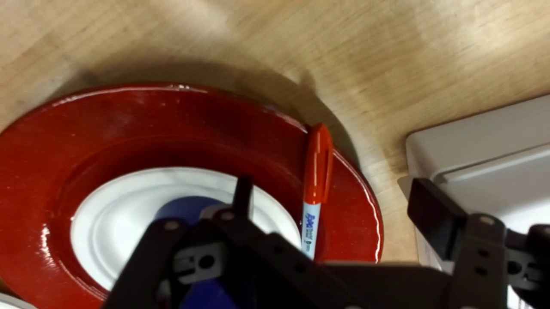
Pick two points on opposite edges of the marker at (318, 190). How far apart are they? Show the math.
True size ≈ 1.4 cm
Endpoints: (303, 189), (328, 192)
Size in the image = √((328 − 303)² + (192 − 189)²) = 25 px
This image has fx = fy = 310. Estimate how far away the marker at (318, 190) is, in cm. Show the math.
Distance from the camera = focal length × true size ÷ size in the image = 310 × 1.4 ÷ 25 = 17.4 cm
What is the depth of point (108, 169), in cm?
17.7
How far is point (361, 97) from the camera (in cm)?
17.3
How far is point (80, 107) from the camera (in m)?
0.146
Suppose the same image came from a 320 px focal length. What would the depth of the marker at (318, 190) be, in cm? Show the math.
Distance from the camera = focal length × true size ÷ size in the image = 320 × 1.4 ÷ 25 = 17.9 cm
